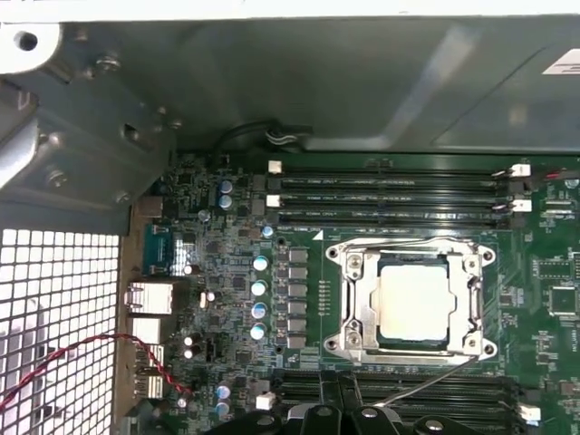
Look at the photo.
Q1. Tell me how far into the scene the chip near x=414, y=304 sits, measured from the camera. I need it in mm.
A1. Looks like 210 mm.

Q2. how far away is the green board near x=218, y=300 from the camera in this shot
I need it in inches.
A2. It's roughly 8.8 in from the lens.

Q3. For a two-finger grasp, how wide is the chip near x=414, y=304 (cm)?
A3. Maybe 4.8 cm.

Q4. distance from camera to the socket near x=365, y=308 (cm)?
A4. I'd estimate 21.3 cm.

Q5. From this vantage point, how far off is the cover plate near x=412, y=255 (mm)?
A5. Approximately 217 mm.

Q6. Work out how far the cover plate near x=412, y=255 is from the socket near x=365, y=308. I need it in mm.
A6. ~43 mm

